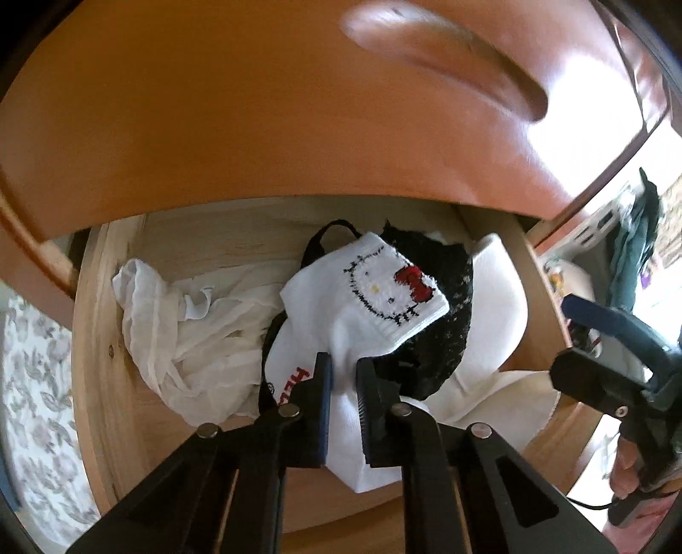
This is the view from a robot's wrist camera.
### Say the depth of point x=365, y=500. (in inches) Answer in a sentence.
It's 5.2 inches away.

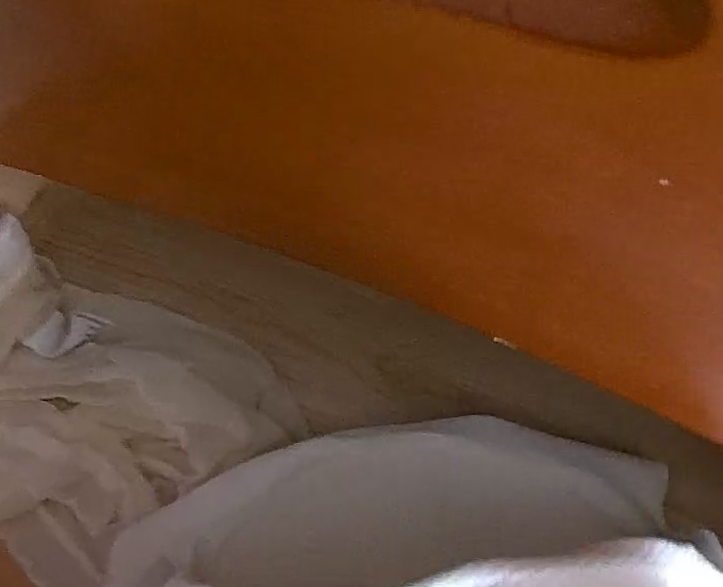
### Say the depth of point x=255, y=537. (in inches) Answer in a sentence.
It's 6.5 inches away.

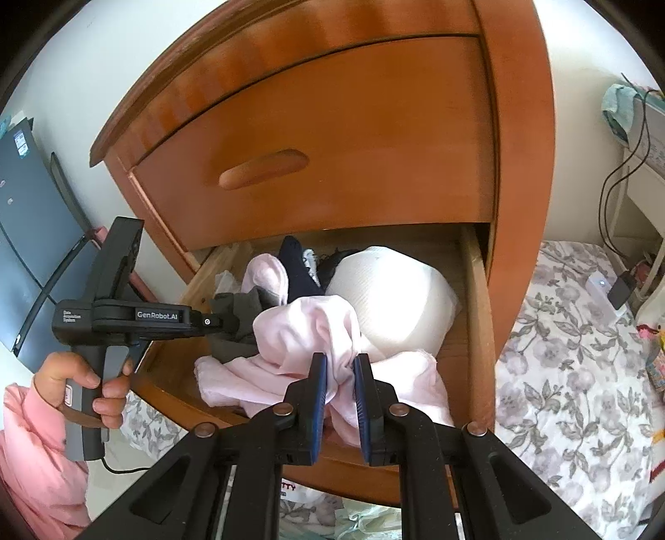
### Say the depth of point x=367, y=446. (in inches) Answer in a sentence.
It's 2.7 inches away.

